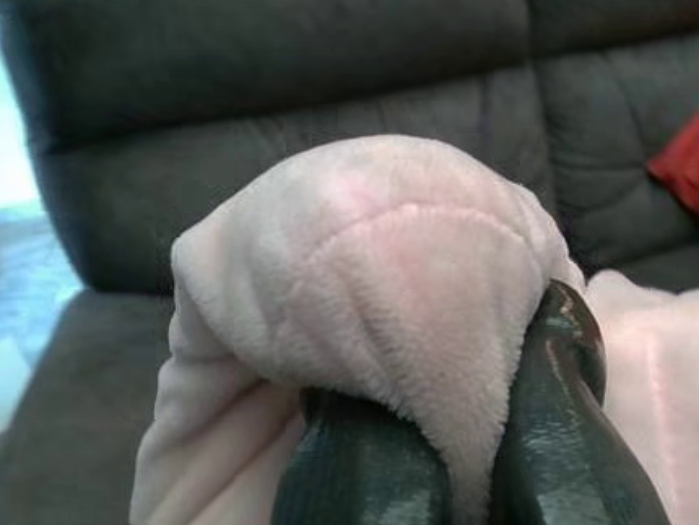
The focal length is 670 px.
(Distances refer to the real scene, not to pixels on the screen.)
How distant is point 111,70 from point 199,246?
83.4cm

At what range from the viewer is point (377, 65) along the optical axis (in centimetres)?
87.7

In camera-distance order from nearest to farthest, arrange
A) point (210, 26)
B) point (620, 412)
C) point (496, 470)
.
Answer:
point (496, 470)
point (620, 412)
point (210, 26)

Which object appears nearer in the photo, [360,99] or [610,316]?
[610,316]

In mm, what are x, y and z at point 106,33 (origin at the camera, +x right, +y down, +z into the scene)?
(-298, -283, 836)

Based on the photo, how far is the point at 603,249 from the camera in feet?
3.167

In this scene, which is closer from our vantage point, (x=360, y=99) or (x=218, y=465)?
(x=218, y=465)

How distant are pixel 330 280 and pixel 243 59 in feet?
2.744

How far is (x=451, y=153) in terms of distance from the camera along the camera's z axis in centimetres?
7.7

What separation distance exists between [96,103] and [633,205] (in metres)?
0.759

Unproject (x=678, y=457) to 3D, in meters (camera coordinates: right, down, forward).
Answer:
(0.050, 0.030, 0.096)

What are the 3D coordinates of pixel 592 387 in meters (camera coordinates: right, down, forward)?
(0.027, 0.014, 0.071)

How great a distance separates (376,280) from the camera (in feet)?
0.203

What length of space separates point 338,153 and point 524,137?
912 mm

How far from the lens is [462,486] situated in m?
0.060

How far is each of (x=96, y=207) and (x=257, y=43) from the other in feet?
0.950

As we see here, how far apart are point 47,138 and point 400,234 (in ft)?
2.966

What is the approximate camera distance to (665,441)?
9.7cm

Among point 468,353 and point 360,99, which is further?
point 360,99

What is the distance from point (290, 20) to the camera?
2.768ft

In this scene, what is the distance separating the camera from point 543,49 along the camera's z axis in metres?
0.949

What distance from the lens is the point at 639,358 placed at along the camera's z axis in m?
0.105

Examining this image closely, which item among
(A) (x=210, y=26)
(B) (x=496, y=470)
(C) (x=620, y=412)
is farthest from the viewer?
(A) (x=210, y=26)
